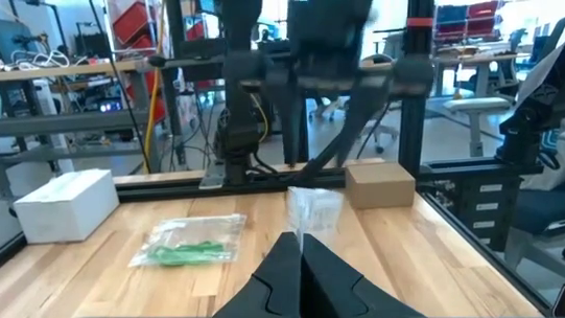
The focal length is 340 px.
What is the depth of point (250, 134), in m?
0.695
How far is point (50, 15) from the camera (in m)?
4.203
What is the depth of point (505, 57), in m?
3.684
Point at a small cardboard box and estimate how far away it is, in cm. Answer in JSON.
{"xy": [380, 182], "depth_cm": 60.7}
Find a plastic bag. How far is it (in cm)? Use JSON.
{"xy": [192, 240], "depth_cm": 56.8}
